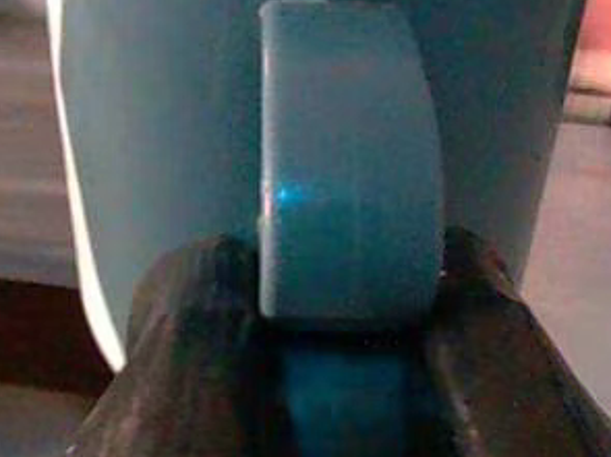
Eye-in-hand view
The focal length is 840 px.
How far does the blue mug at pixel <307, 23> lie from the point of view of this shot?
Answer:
85mm.
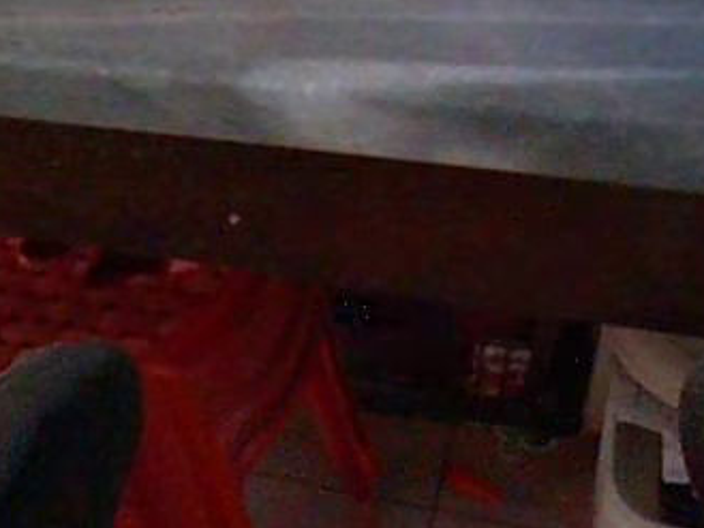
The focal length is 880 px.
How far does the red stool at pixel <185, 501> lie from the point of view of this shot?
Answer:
525mm.
